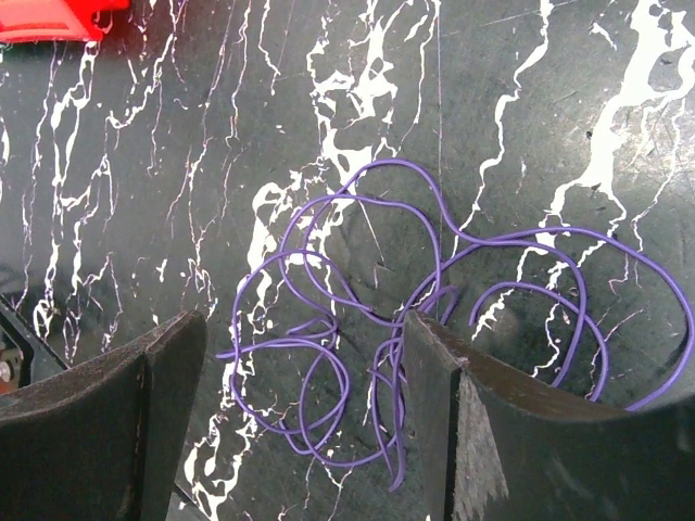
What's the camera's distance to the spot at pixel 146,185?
Around 29.6 cm.

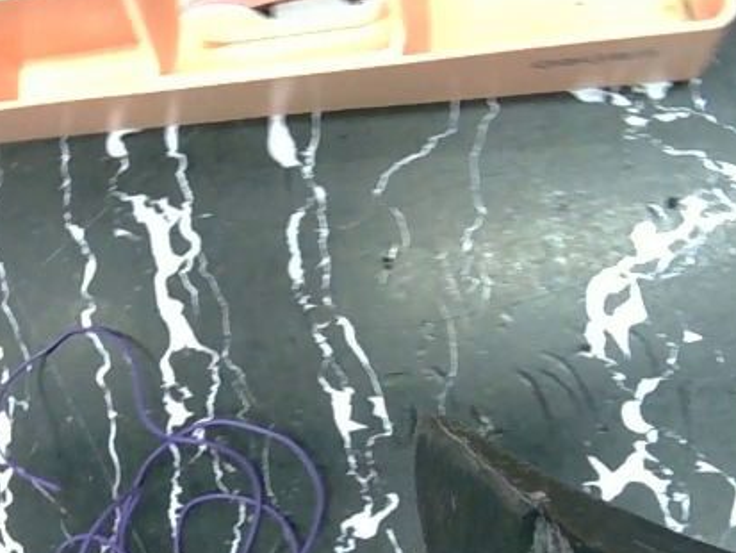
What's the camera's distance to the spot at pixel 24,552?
Around 29.6 cm.

